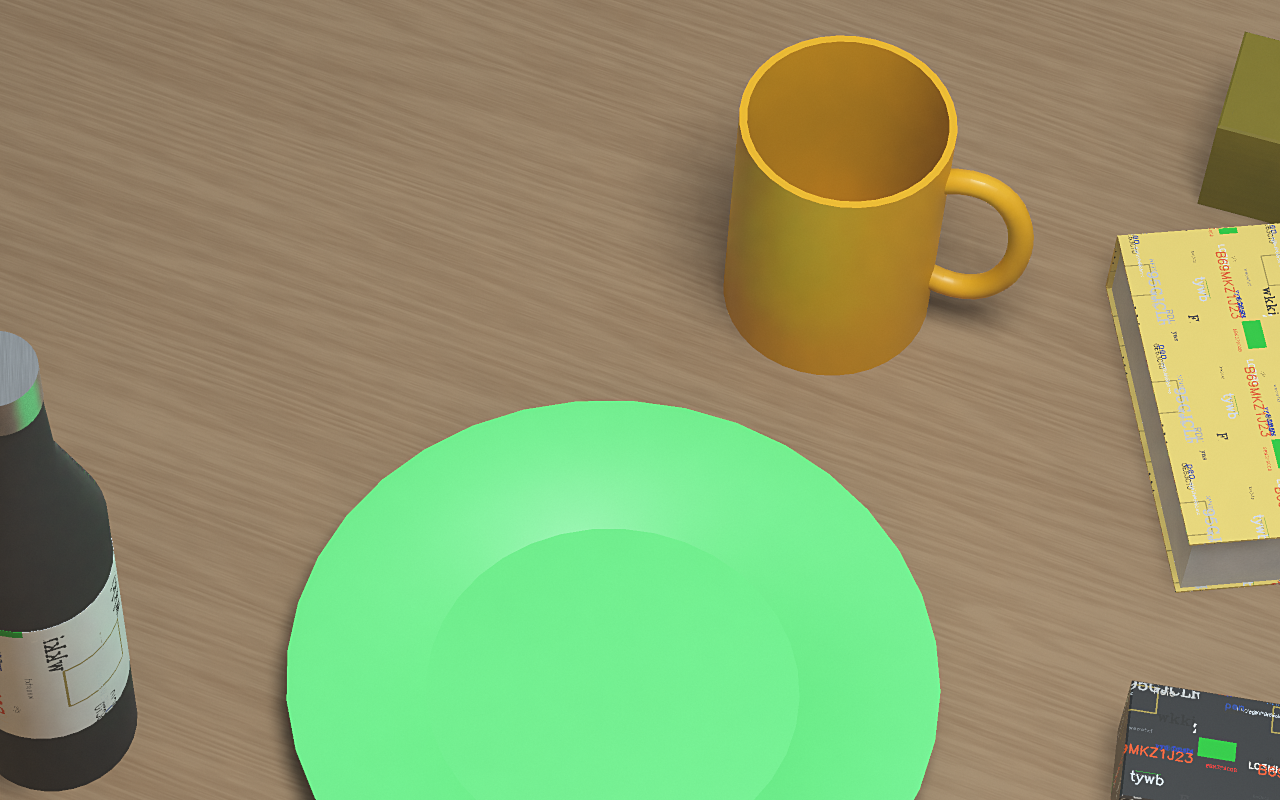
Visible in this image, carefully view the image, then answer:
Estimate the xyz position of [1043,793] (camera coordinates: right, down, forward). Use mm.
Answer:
(150, 146, 1424)

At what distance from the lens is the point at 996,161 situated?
1.59 m

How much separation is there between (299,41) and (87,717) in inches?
14.16

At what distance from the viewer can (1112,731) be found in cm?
144.0

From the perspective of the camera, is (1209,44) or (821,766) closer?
(821,766)

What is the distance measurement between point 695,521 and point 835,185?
0.541ft

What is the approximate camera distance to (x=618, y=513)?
147.9 centimetres

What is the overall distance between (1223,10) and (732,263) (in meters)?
0.27

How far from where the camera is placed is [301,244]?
155.3cm

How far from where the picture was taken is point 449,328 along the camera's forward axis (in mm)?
1532

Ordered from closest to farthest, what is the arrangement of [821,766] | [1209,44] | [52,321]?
[821,766]
[52,321]
[1209,44]

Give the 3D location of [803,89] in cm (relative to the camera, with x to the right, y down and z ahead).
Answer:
(6.4, -12.1, 149.9)

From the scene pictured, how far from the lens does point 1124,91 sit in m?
1.61

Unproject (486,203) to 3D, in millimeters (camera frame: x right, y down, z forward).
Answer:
(-63, -80, 1568)

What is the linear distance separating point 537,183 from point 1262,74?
0.978 feet

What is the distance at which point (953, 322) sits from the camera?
1543 millimetres

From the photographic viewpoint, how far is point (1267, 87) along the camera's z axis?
5.081ft

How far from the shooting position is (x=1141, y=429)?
4.972 feet

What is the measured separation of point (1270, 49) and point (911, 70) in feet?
0.57

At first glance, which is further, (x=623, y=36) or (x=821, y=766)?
(x=623, y=36)

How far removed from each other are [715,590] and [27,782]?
26.9 centimetres

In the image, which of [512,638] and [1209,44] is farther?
[1209,44]

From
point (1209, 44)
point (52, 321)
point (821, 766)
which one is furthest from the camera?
point (1209, 44)
